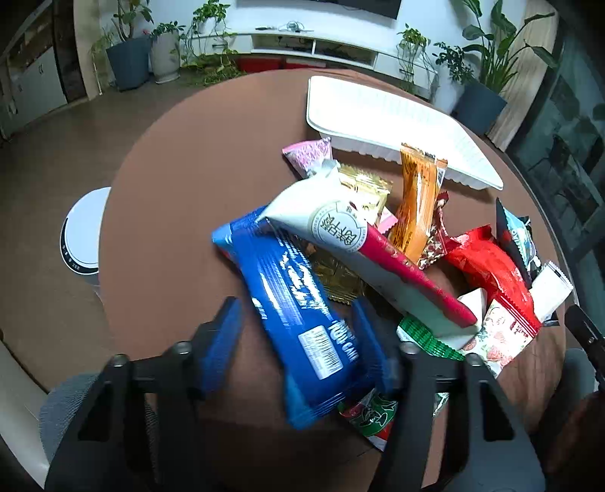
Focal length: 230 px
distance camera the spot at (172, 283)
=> roughly 13.0 centimetres
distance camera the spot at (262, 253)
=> roughly 12.2 centimetres
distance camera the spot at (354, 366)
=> roughly 10.2 centimetres
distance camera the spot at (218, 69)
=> roughly 140.4 centimetres
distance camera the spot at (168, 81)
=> roughly 146.8 centimetres
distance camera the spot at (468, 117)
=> roughly 144.5 centimetres
